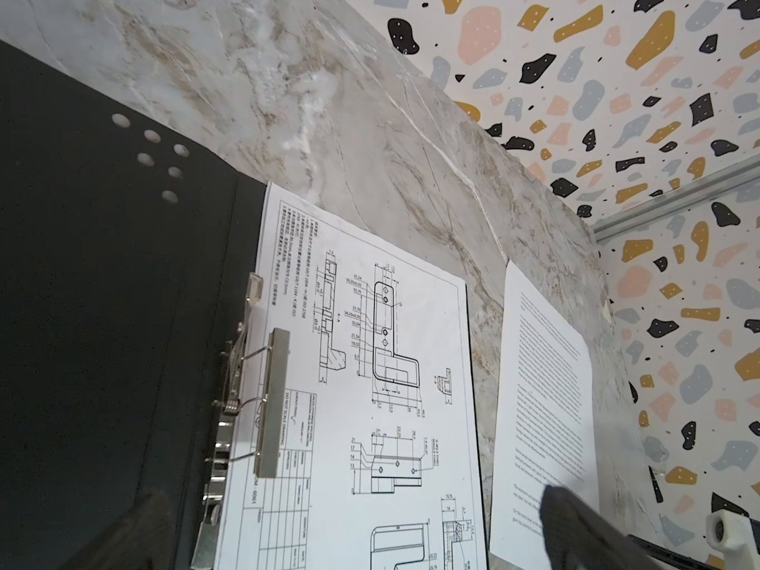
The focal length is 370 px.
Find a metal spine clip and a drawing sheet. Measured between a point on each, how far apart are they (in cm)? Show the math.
Metal spine clip: pixel (229, 406), depth: about 18.5 cm
Drawing sheet: pixel (355, 535), depth: about 21.9 cm
Gap in the image plane: about 10.2 cm
Depth gap = 21.9 - 18.5 = 3.4 cm
Total distance = sqrt(gap in the image plane^2 + depth gap^2) = sqrt(10.2^2 + 3.4^2) = 10.8 cm
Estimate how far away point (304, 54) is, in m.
0.312
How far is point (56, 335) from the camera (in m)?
0.153
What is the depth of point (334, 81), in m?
0.328
